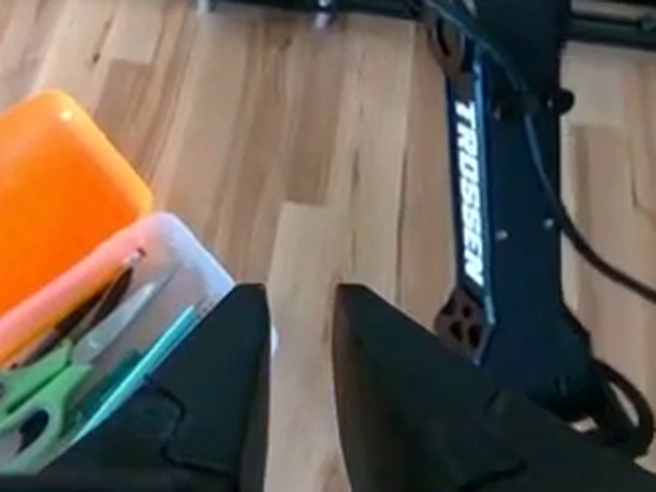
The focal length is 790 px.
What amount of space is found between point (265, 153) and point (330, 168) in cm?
5.3

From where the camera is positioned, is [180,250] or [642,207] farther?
[642,207]

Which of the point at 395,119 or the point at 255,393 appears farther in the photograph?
the point at 395,119

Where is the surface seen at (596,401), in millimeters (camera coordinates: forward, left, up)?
(416, -133, -77)

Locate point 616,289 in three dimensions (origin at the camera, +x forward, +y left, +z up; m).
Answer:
(0.606, -0.209, -0.031)

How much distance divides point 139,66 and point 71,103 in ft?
0.269

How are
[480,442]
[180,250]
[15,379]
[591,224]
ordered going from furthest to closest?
[591,224]
[180,250]
[15,379]
[480,442]

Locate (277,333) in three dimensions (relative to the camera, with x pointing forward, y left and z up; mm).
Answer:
(556, 37, -61)

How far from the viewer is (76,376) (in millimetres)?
499

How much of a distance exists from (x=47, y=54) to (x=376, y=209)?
1.032ft

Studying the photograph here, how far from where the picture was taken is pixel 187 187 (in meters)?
0.603

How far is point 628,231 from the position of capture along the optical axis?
0.633 meters

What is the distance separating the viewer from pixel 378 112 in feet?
2.157

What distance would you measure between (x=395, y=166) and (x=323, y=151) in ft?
0.193

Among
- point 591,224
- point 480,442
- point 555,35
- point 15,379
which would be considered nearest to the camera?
point 480,442

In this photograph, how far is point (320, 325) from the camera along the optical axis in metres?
0.562

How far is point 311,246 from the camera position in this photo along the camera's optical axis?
1.942 ft

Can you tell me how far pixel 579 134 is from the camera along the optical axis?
0.672 metres

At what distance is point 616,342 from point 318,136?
267 millimetres

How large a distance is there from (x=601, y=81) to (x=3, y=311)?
52.9 centimetres

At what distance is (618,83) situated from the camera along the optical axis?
0.703m

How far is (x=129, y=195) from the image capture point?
1.903ft

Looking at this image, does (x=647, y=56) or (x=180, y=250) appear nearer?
(x=180, y=250)
